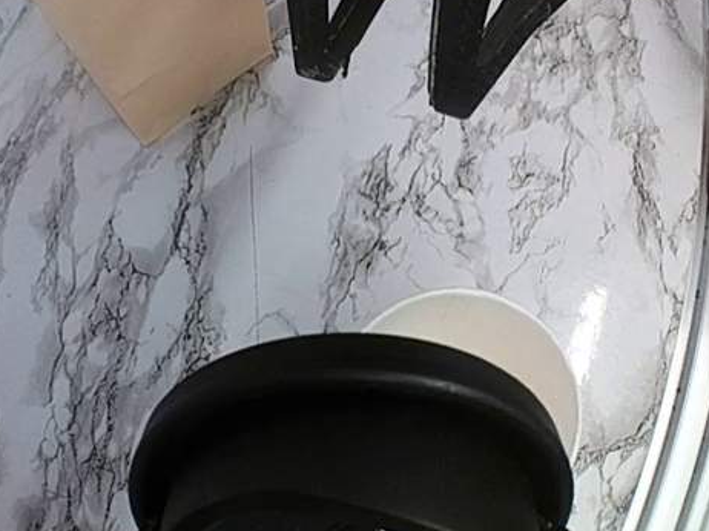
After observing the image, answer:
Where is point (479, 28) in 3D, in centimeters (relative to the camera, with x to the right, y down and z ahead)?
(3.0, -5.8, 11.5)

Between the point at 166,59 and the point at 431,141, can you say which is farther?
the point at 431,141

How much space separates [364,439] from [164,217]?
272 mm

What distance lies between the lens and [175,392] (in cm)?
7.9

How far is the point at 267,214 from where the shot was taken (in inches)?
12.00

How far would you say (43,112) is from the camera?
33.6 cm

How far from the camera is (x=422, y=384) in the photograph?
7.0 cm

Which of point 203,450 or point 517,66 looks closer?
point 203,450

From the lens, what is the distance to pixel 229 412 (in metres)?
0.07

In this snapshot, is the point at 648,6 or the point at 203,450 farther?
the point at 648,6

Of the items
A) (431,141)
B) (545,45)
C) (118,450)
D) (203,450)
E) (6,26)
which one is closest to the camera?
(203,450)

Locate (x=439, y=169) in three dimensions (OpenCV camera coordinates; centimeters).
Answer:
(5.2, -5.9, 31.2)

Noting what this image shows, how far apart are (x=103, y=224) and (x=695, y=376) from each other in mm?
389

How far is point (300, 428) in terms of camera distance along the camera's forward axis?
0.229 feet

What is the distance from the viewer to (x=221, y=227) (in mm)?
303

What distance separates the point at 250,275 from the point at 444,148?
0.14m

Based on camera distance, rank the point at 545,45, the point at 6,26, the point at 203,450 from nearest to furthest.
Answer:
the point at 203,450 < the point at 545,45 < the point at 6,26

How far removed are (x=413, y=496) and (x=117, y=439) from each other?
258mm

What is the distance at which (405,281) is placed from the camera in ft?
0.95

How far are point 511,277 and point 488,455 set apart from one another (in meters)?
0.23

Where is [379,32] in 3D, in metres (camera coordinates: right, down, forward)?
(0.018, -0.167, 0.346)

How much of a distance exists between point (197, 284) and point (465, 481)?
25.0cm

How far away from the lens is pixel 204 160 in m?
0.32
